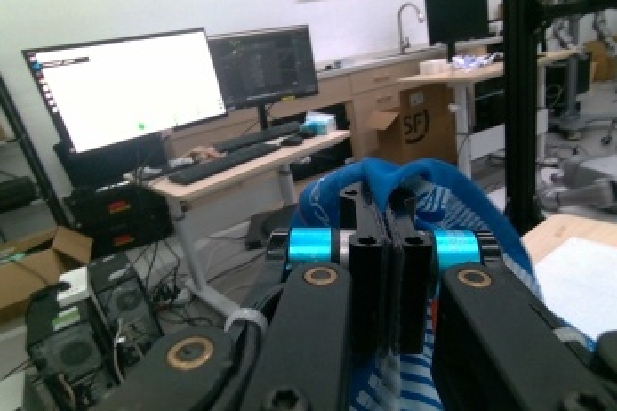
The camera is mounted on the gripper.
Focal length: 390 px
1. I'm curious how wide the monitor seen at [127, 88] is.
0.34 m
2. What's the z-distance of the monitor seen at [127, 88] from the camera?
1.38 m
